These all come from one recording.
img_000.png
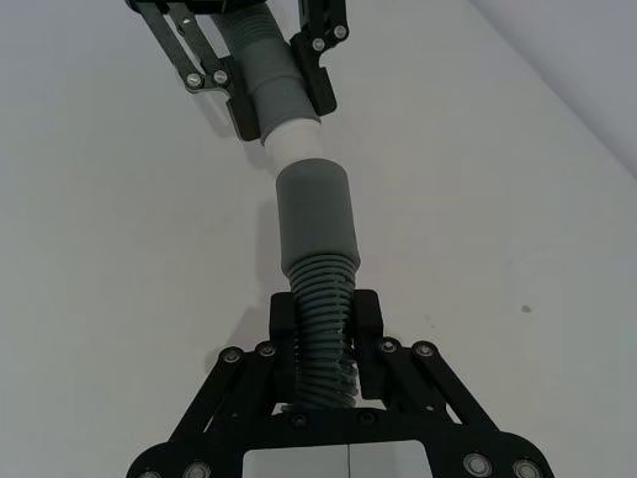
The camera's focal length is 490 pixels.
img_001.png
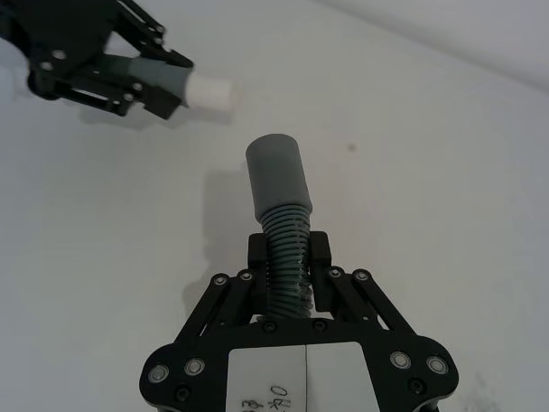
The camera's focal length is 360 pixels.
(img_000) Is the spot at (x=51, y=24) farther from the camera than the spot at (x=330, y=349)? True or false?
True
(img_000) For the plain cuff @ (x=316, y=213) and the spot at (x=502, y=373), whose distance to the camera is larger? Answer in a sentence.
The spot at (x=502, y=373) lies farther out.
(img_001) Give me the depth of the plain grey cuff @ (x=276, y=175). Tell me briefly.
Maybe 17.3 cm.
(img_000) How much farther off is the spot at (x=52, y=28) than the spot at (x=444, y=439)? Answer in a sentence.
It's 20.1 cm farther away.
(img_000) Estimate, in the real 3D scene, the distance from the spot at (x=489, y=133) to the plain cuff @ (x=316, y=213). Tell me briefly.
Somewhere around 21.0 cm.
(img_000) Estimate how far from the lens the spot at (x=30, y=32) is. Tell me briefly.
Roughly 30.7 cm from the viewpoint.
